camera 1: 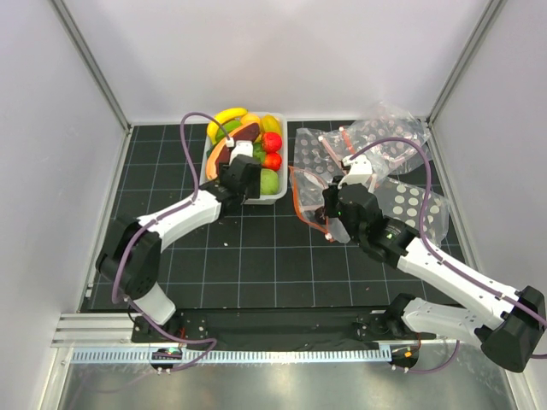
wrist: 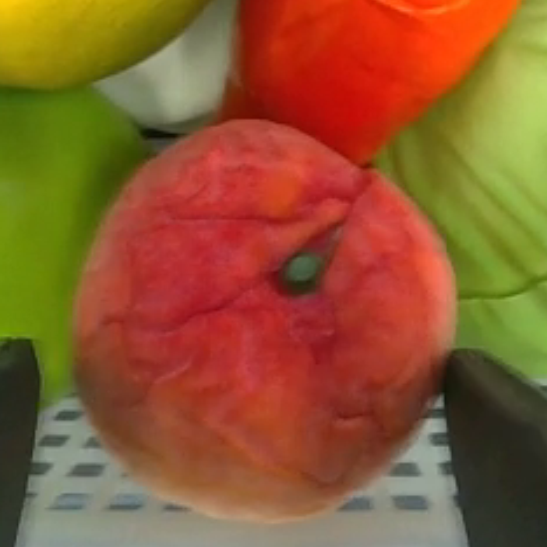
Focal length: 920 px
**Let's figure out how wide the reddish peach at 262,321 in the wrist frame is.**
About 5.6 centimeters.

